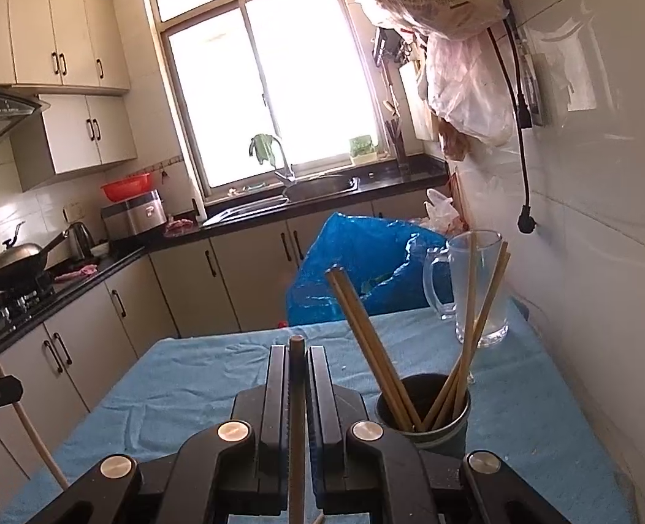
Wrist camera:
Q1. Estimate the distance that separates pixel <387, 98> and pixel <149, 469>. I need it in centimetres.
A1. 197.3

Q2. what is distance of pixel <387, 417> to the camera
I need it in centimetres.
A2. 30.3

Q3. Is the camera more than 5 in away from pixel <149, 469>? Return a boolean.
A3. false

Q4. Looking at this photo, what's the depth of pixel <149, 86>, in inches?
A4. 77.3

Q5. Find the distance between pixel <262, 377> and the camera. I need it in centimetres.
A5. 55.6

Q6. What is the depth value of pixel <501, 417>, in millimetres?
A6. 364

